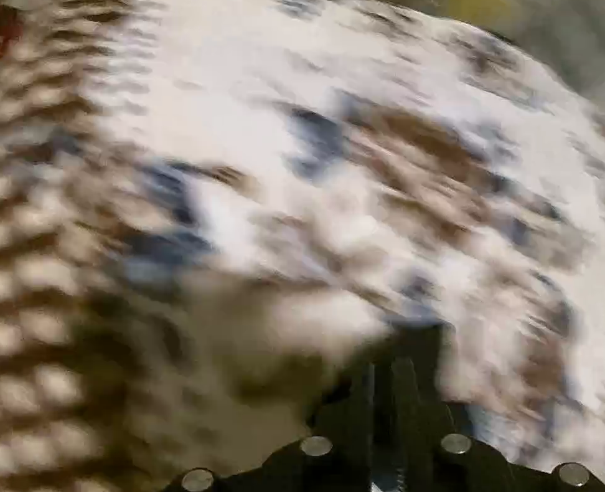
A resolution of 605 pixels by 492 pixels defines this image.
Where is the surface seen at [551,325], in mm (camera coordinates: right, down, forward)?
(230, 73, 294)

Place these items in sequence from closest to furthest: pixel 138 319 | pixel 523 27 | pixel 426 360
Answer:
pixel 138 319 → pixel 426 360 → pixel 523 27

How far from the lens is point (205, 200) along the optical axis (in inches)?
8.86

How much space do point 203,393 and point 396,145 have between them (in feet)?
0.77

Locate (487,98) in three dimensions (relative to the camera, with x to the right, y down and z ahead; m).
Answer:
(0.211, -0.179, 0.388)

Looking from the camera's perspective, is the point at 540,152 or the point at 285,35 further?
the point at 540,152

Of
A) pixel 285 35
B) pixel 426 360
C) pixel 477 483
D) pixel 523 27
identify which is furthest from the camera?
pixel 523 27

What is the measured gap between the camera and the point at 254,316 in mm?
212

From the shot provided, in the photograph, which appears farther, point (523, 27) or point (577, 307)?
point (523, 27)

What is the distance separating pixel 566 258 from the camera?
340 mm

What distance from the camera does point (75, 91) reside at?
0.699 feet

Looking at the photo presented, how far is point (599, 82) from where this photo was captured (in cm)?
124.2

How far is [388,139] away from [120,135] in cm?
20.4

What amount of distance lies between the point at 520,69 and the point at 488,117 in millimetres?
229

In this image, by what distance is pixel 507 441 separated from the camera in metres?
0.23

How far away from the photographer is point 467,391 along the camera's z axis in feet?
0.77

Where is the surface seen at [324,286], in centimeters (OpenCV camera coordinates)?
(1.3, 2.5, 23.3)

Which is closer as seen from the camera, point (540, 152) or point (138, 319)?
point (138, 319)

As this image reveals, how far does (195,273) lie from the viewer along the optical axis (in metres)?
0.21

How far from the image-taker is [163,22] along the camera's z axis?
26.2 centimetres

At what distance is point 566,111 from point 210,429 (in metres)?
0.69

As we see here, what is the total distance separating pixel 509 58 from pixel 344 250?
1.612ft

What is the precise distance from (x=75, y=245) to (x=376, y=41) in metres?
0.35
